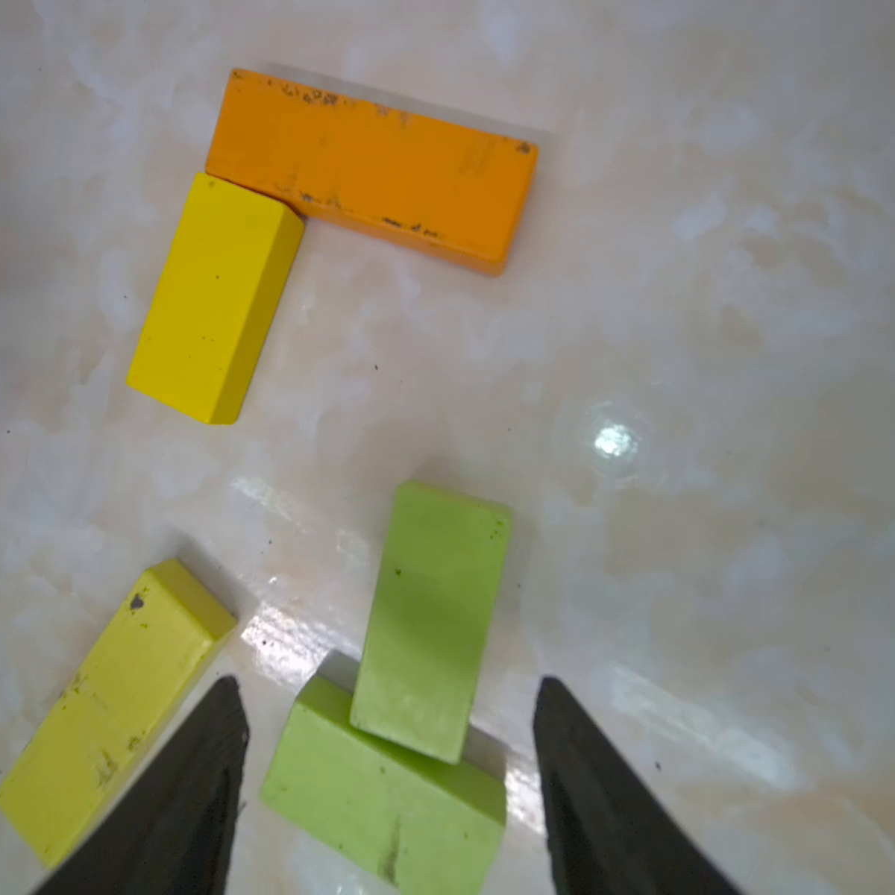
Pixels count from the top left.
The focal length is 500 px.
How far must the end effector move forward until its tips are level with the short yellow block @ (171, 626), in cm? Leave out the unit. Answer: 4.1
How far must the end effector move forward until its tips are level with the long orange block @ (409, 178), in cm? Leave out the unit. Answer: 8.0
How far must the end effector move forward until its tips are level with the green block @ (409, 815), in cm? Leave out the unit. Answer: 1.1
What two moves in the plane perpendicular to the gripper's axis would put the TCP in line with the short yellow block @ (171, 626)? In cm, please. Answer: 6.5 left / 2.1 down
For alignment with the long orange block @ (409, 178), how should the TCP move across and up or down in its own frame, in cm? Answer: 0.2 right / 8.5 up
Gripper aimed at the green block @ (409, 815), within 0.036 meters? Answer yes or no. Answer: No
